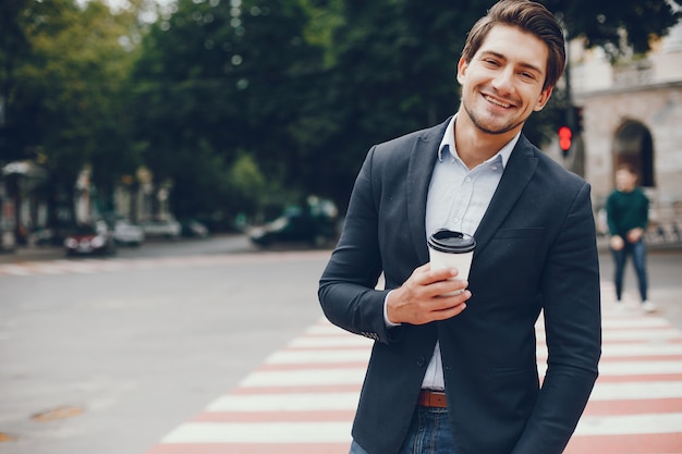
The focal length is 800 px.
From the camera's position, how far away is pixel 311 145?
30.4m

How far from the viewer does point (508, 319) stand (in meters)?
1.96

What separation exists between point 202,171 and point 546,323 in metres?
53.7

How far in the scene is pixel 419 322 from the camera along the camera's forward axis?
6.16ft

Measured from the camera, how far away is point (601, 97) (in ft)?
104

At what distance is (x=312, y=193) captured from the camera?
37.6 meters

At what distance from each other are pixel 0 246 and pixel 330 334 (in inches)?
1104

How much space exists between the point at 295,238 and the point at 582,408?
35.9m

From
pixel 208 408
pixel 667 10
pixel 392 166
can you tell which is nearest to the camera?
pixel 392 166

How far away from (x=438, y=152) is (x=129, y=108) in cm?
3359

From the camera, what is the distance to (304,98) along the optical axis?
31984 mm

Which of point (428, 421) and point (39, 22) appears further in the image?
point (39, 22)

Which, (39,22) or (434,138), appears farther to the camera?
(39,22)

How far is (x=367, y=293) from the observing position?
2.02 meters

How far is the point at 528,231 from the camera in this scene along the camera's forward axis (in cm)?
195

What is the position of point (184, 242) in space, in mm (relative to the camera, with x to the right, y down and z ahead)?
(-9913, 967, 50938)

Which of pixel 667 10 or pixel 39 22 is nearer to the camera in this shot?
pixel 667 10

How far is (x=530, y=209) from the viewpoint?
1.98m

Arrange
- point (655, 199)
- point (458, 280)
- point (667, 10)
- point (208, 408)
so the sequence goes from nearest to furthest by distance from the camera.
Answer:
point (458, 280), point (208, 408), point (667, 10), point (655, 199)

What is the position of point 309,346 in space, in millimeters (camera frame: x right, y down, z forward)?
(-355, 1372, 9195)

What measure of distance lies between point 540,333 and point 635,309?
2.16 metres

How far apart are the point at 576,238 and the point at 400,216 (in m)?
0.44

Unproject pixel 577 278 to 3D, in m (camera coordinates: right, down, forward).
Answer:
(0.58, 0.12, 1.96)
